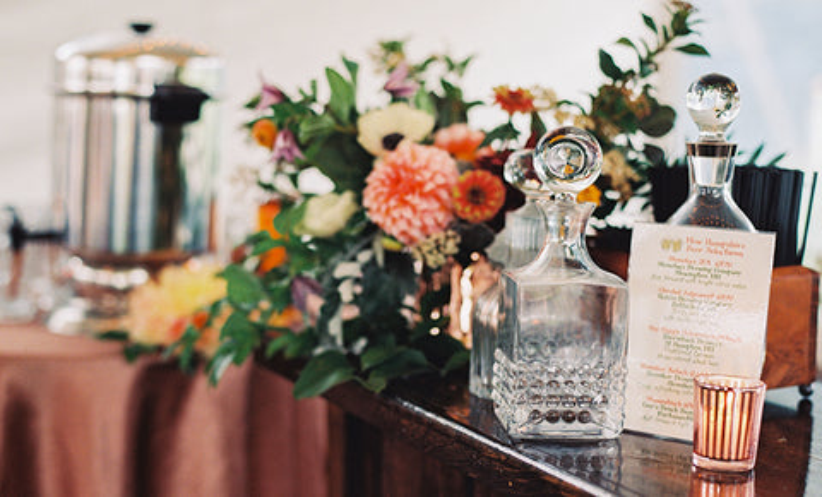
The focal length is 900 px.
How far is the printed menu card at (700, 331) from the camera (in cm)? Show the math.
Edges: (690, 226), (690, 441)
Physical size ≈ 15.7 cm
Size in pixels = 441 - 226 = 215 px
Distance = focal length * physical size / size in pixels = 900 * 15.7 / 215 = 65.7 cm
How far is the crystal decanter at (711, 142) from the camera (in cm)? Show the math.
Edges: (723, 74), (709, 227)
Physical size ≈ 11.2 cm
Size in pixels = sqrt((723 - 709)^2 + (227 - 74)^2) = 154 px
Distance = focal length * physical size / size in pixels = 900 * 11.2 / 154 = 65.5 cm
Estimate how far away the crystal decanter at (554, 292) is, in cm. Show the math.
Edges: (572, 126), (554, 440)
Physical size ≈ 22.8 cm
Size in pixels = sqrt((572 - 554)^2 + (440 - 126)^2) = 315 px
Distance = focal length * physical size / size in pixels = 900 * 22.8 / 315 = 65.1 cm
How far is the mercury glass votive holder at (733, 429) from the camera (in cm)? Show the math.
Edges: (728, 376), (728, 471)
Physical size ≈ 6.3 cm
Size in pixels = 471 - 376 = 95 px
Distance = focal length * physical size / size in pixels = 900 * 6.3 / 95 = 59.7 cm
